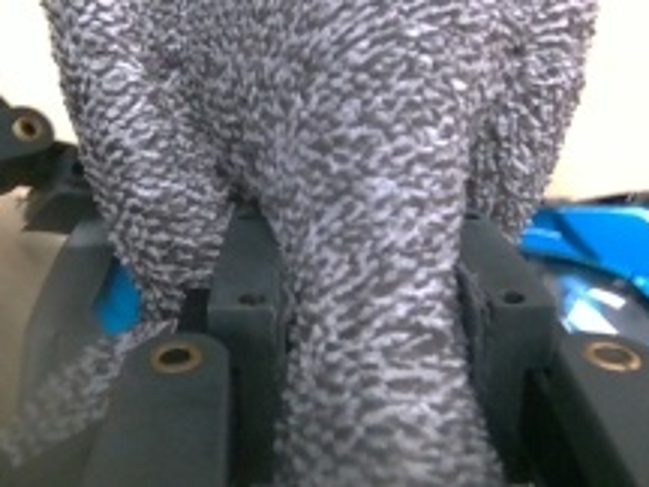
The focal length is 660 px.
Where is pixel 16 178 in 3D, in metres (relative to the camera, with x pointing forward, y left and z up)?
(0.117, 0.057, 0.012)

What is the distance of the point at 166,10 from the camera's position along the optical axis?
3.49 inches

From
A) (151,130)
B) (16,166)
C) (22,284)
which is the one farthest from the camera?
(22,284)

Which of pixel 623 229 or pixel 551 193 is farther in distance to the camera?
pixel 551 193

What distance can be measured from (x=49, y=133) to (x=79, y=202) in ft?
0.05

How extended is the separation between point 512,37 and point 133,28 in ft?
0.17

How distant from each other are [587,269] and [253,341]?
0.08m

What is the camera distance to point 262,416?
0.229 ft

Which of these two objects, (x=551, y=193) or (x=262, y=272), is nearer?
(x=262, y=272)

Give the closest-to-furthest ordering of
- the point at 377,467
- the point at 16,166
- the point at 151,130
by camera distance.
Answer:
the point at 377,467 → the point at 151,130 → the point at 16,166

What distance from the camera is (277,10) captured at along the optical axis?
0.08 metres

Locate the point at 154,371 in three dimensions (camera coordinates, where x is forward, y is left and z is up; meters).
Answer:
(0.064, 0.017, -0.013)

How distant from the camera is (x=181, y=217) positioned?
0.09 m

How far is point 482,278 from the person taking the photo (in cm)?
7.2

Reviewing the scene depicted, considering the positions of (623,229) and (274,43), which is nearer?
(274,43)

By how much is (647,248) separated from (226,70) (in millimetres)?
90

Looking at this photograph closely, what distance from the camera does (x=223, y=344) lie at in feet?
0.23

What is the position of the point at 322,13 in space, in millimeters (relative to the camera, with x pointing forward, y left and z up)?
(78, 0, 28)

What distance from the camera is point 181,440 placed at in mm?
56

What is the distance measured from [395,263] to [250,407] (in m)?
0.02

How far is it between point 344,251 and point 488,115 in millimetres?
30

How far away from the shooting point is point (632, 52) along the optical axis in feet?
0.57

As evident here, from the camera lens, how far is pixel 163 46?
88mm
